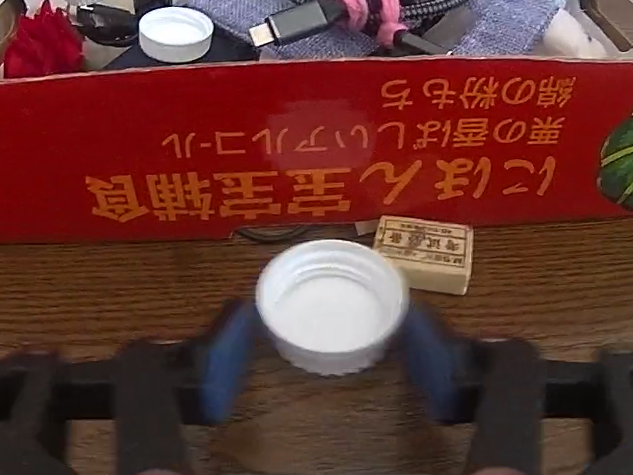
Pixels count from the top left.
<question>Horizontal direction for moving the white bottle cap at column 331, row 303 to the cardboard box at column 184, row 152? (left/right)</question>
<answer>left</answer>
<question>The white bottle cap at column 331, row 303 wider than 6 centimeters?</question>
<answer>no</answer>
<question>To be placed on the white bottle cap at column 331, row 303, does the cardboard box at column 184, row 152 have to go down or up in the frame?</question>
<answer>down</answer>
